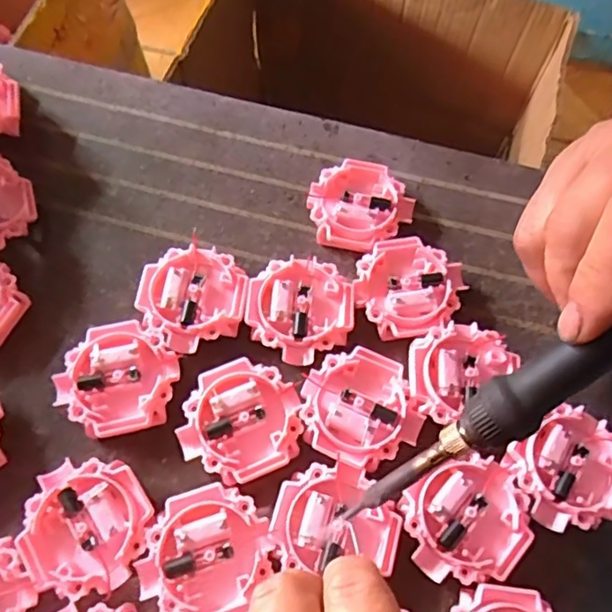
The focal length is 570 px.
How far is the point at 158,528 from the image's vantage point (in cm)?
23.6

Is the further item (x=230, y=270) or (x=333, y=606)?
(x=230, y=270)

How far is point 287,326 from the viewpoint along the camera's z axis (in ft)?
0.902

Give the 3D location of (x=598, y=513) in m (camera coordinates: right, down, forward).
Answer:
(0.125, 0.089, 0.244)

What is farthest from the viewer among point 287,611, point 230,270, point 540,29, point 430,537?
point 540,29

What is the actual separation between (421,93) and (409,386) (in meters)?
0.663

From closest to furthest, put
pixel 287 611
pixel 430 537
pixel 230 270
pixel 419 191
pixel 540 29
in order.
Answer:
pixel 287 611 → pixel 430 537 → pixel 230 270 → pixel 419 191 → pixel 540 29

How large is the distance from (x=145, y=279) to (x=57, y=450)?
8.9 centimetres

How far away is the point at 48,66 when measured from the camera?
1.172ft

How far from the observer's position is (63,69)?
1.171 feet

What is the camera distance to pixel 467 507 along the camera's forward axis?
24.2 centimetres

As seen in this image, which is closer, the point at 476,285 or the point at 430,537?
the point at 430,537

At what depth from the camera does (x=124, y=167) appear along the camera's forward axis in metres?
0.328

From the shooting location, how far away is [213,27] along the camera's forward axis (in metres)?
0.791

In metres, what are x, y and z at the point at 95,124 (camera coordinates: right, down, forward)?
(-0.126, -0.108, 0.340)

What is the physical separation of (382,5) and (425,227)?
0.511m

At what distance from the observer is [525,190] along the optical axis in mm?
324

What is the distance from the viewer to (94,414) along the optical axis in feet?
0.842

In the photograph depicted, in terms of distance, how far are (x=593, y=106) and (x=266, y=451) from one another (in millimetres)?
1307

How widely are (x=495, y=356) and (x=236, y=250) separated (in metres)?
0.143

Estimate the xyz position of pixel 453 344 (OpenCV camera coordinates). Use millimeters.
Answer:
(72, 19, 278)

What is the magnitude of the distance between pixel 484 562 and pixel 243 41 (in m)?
0.765

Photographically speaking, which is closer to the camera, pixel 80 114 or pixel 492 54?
pixel 80 114
